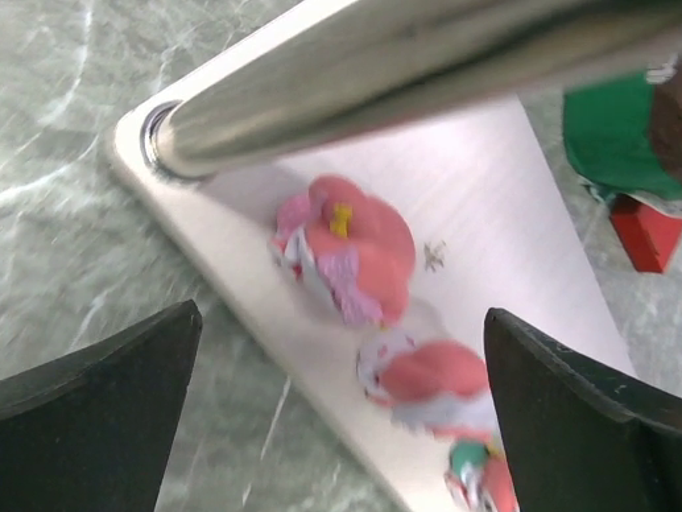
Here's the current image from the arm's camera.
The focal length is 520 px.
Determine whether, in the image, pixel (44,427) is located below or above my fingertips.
below

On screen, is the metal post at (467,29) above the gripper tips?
yes

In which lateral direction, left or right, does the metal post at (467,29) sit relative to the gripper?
right

